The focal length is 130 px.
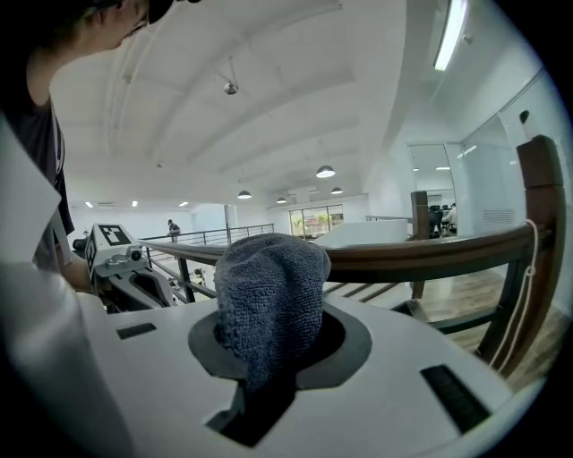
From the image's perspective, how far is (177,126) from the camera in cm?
230.9

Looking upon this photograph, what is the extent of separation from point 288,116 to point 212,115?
178.4 centimetres

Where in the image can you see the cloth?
[269,295]

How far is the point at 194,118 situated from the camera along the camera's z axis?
7.422ft

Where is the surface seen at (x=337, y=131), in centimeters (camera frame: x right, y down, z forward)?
(146.4, -268.3, 318.4)

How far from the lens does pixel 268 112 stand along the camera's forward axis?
254.9 cm

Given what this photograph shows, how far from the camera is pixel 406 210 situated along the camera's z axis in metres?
1.94

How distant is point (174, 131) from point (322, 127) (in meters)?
3.87

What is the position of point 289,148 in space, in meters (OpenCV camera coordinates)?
(0.133, -2.574, 4.048)

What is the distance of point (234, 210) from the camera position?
705.5 cm

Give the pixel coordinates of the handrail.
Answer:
[421, 255]

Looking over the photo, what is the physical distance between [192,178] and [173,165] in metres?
0.99

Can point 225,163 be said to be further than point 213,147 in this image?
Yes

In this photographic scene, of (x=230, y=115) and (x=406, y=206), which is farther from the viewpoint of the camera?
(x=230, y=115)

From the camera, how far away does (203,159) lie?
4.07m

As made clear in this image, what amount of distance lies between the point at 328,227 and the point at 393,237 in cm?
653.7

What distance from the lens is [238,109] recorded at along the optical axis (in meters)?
2.35

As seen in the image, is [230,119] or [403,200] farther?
[230,119]

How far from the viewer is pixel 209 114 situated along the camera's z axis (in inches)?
90.26
